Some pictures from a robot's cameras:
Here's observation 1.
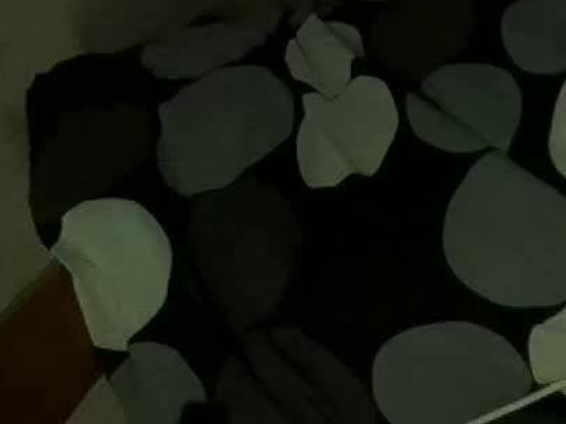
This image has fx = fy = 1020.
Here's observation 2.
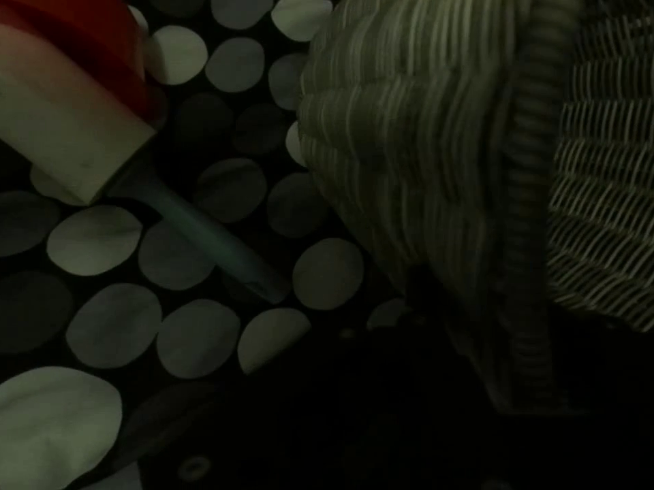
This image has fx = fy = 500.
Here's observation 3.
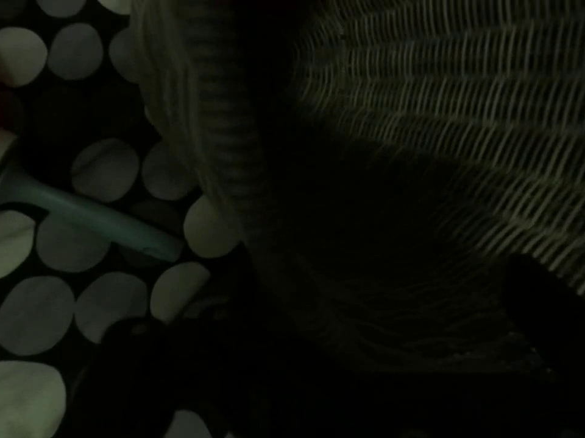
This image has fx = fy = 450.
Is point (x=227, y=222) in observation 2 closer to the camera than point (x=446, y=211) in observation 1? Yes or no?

yes

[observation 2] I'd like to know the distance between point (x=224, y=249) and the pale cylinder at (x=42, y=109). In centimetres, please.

12.6

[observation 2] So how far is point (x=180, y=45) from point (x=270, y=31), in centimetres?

6.2

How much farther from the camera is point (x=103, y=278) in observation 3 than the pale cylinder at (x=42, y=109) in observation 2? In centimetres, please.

5.4

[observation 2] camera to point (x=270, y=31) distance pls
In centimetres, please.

36.1

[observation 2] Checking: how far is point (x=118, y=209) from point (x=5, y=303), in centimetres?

8.5

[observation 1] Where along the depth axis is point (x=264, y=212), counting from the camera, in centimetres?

67.9

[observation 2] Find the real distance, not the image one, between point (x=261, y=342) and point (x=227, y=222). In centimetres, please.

8.6

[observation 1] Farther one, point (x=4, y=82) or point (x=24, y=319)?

point (x=4, y=82)

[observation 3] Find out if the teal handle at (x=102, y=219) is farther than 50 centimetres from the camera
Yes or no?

no

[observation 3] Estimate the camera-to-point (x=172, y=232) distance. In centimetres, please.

35.8

